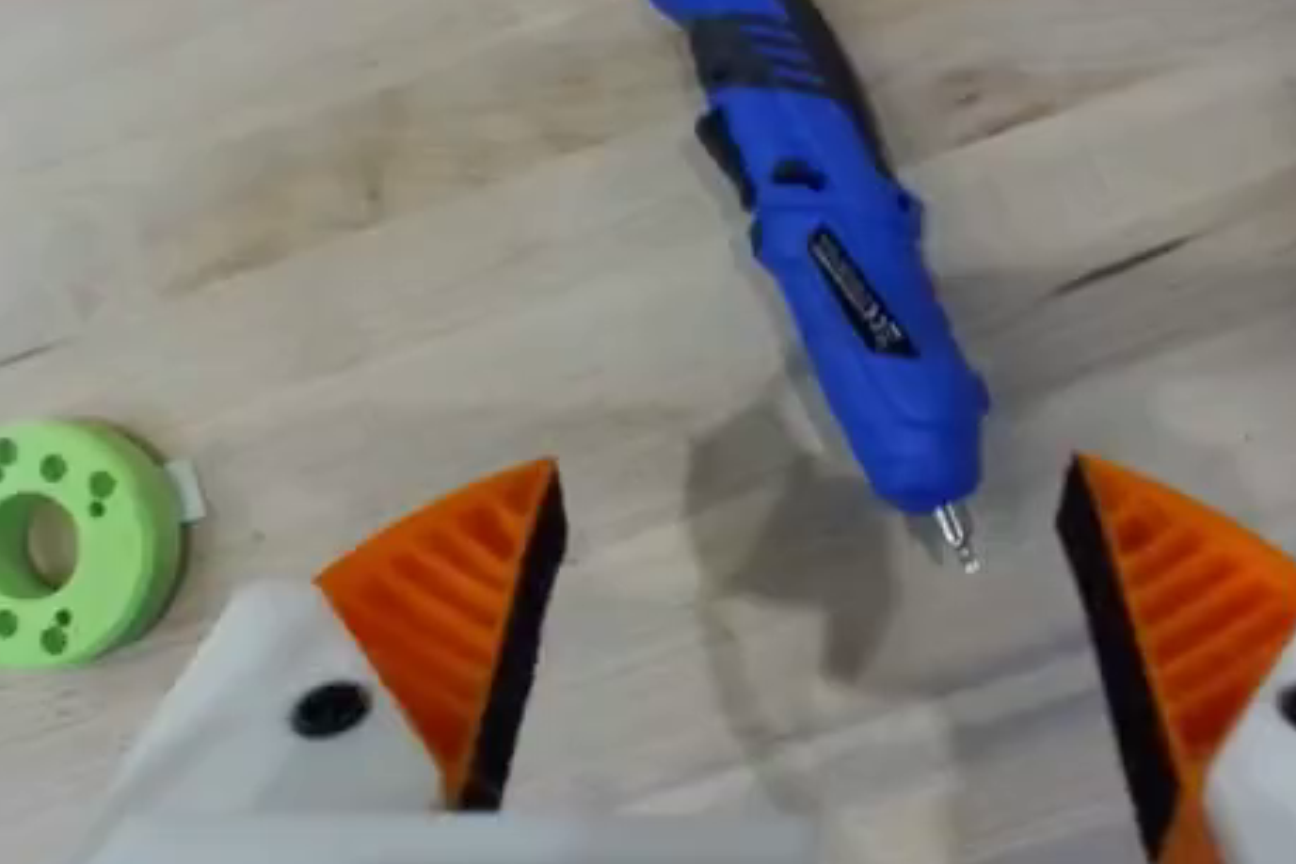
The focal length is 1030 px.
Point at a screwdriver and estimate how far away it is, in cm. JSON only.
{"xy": [789, 134], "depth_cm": 33.1}
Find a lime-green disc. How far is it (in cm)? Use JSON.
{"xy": [46, 464], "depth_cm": 36.5}
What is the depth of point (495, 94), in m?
0.377
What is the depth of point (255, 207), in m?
0.382
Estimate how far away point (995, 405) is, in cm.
36.4
